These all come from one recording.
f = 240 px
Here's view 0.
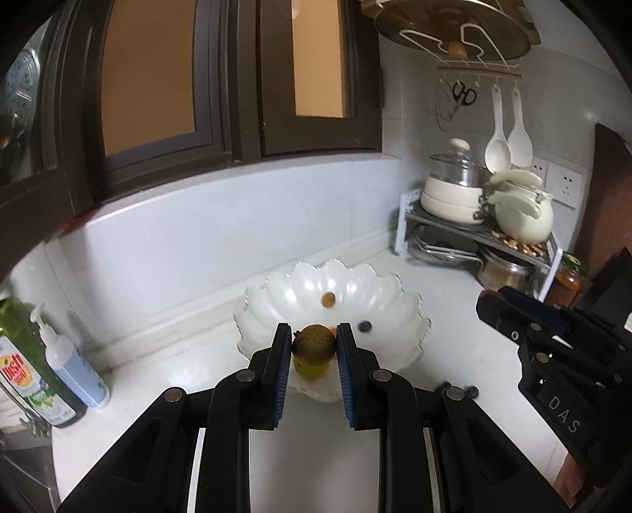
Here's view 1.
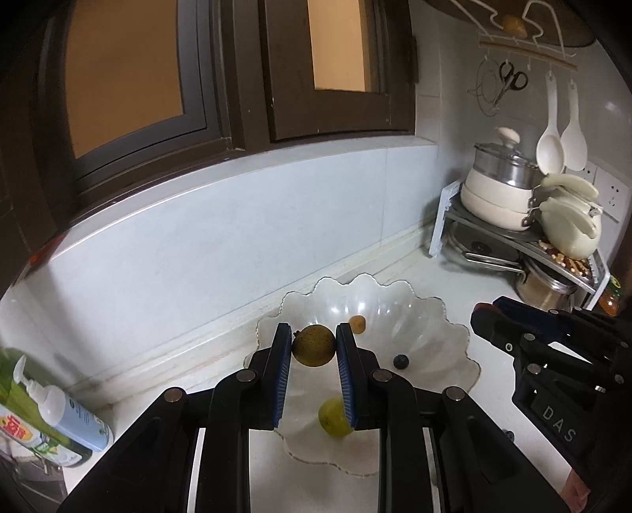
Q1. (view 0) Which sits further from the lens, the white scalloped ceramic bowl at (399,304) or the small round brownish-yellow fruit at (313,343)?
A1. The white scalloped ceramic bowl.

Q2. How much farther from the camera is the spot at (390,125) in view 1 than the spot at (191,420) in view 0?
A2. 356 millimeters.

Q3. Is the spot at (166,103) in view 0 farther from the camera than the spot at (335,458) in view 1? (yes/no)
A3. Yes.

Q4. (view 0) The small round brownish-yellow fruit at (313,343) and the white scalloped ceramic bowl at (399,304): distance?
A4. Roughly 304 millimeters.

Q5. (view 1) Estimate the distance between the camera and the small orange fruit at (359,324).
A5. Roughly 350 millimeters.

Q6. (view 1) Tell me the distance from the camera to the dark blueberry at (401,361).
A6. Roughly 299 millimeters.

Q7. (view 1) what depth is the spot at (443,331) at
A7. Roughly 296 millimeters.

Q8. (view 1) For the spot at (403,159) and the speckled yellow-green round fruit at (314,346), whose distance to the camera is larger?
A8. The spot at (403,159).

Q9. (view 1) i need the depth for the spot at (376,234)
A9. Roughly 451 millimeters.

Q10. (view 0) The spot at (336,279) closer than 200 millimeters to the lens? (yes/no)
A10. No.

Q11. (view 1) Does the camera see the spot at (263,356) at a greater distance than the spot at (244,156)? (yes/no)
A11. No.

